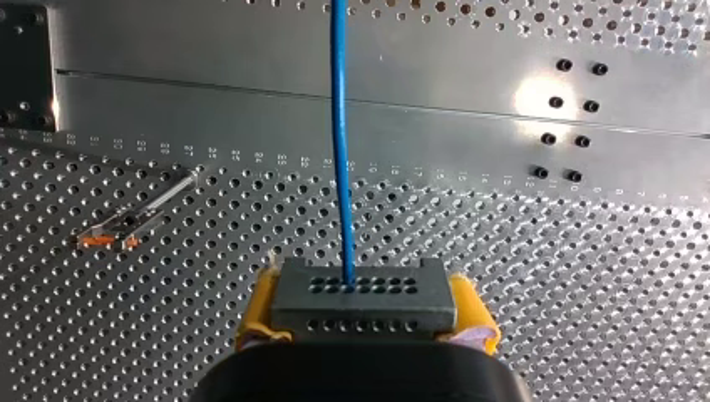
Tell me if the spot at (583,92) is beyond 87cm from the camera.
No
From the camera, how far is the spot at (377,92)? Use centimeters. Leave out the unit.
42.2
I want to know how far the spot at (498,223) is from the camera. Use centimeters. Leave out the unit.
45.8
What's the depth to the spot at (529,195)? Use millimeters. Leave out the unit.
450
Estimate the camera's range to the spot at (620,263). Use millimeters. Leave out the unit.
472
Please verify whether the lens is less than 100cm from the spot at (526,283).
Yes
